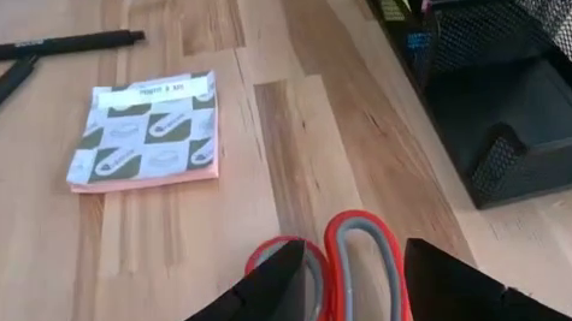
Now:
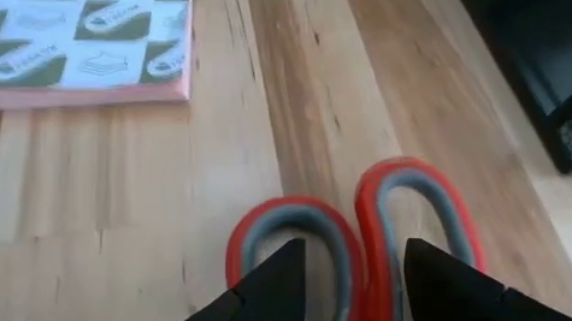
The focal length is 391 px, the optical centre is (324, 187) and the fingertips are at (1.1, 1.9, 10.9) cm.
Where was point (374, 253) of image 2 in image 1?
[337, 272]
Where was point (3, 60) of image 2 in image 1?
[104, 162]
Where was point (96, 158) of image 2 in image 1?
[162, 219]
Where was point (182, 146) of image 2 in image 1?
[214, 206]
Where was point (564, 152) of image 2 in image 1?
[475, 193]
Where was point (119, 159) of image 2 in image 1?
[176, 218]
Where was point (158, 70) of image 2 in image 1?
[197, 160]
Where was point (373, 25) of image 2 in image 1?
[344, 110]
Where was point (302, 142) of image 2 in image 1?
[293, 199]
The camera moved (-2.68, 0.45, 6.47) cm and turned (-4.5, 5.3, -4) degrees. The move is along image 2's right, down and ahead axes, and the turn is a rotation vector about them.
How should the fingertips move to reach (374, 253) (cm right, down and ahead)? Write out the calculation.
Match in image 1: (337, 272)
Lens distortion: small
With the camera's turn undone = (337, 272) rotated by (4.5, -5.3, 4) degrees = (296, 240)
Shift in x = 296 − 374 = -78 px
Pixels from centre = 296 − 324 = -28 px
Depth = (focal length × move right − pixels from centre × move ahead) / shift = (391 × (-2.68) − (-28) × 6.47) / (-78) = (-1047.88 − (-181.16)) / (-78) = -866.72 / (-78) = 11.1 cm
Right of the camera = (x − centre x) × depth / focal length = (374 − 324) × 11.1 / 391 = 1.4 cm
Down from the camera = (y − centre y) × depth / focal length = (253 − 187) × 11.1 / 391 = 1.9 cm
Offset = (right, down, depth) − fingertips = (1.4, 1.9, 11.1) − (1.1, 1.9, 10.9) = (0.3, 0.0, 0.2) cm
Between the fingers? yes
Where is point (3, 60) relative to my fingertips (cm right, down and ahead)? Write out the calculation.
Match in image 1: (104, 162)
Lens distortion: small
With the camera's turn undone = (104, 162) rotated by (4.5, -5.3, 4) degrees = (55, 111)
Shift in x = 55 − 3 = 52 px
Pixels from centre = 55 − 324 = -269 px
Depth = (focal length × move right − pixels from centre × move ahead) / shift = (391 × (-2.68) − (-269) × 6.47) / 52 = (-1047.88 − (-1740.43)) / 52 = 692.55 / 52 = 13.3 cm
Right of the camera ≈ -11.1 cm
Down from the camera ≈ -4.4 cm
Offset = (right, down, depth) − fingertips = (-11.1, -4.4, 13.3) − (1.1, 1.9, 10.9) = (-12.2, -6.3, 2.4) cm
Between the fingers? no
